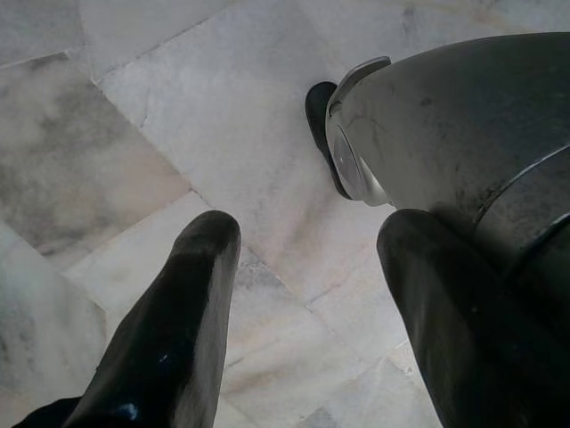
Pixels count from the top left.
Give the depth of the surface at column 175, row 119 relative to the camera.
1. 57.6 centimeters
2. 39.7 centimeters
1
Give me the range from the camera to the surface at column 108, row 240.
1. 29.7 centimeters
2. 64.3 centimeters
2
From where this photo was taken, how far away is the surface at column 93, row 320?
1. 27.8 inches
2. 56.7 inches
1
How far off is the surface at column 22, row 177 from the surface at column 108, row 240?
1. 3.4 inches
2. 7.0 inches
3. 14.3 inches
2
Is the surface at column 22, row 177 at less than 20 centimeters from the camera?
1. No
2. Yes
1
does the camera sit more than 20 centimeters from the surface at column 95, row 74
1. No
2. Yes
2
